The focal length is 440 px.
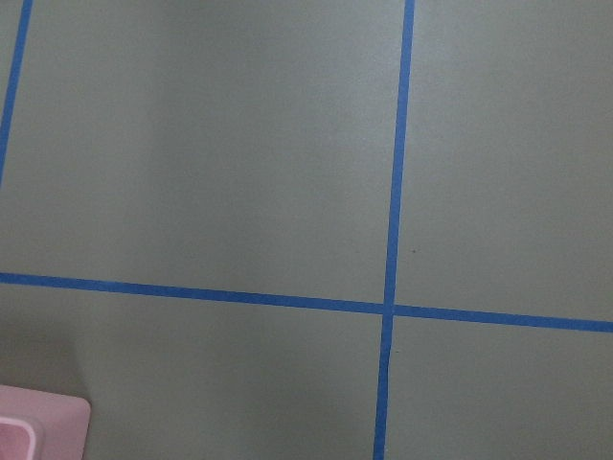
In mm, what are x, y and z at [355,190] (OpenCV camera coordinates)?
(48, -37, 434)

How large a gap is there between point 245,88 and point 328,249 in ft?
0.60

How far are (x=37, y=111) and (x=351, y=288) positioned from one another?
36.3 centimetres

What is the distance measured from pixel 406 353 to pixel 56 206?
14.47 inches

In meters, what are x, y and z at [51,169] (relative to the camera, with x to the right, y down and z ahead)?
(-0.255, -0.059, 0.441)

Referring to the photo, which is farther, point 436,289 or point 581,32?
point 581,32

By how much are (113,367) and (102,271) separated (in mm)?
91

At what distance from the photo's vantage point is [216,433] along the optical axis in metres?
0.41

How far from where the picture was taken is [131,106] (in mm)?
448

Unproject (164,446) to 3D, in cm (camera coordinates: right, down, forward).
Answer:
(-13.1, 20.0, 40.5)

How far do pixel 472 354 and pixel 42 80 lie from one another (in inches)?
19.93

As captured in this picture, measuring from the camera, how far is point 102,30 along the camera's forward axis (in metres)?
0.46

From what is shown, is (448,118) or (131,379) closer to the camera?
(131,379)

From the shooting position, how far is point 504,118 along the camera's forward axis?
44.1 cm

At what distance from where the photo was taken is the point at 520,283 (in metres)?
0.42

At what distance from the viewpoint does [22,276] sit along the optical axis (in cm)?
42.7

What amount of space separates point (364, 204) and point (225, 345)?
0.620 feet

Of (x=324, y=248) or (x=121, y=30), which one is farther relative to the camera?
(x=121, y=30)

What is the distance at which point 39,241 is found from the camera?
0.43 metres

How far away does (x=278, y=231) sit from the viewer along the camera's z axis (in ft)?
1.41

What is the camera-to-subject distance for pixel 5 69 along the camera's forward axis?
0.46 meters
